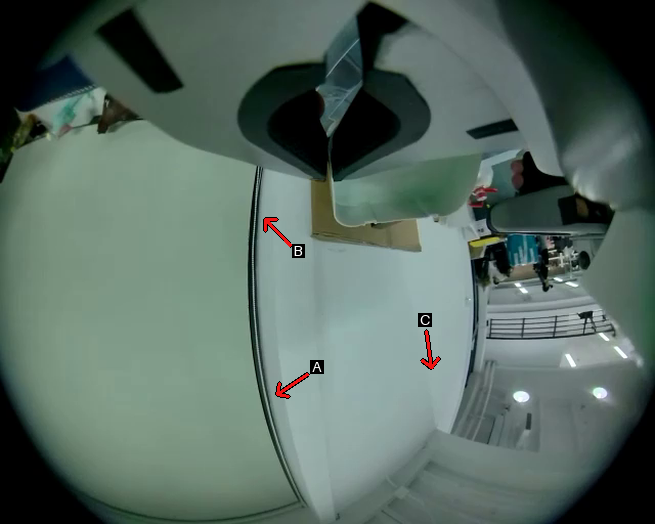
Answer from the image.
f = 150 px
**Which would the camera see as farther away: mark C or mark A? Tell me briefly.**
I think mark C.

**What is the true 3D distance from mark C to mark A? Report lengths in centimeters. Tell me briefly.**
96.2 cm or so.

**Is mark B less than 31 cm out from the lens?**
no

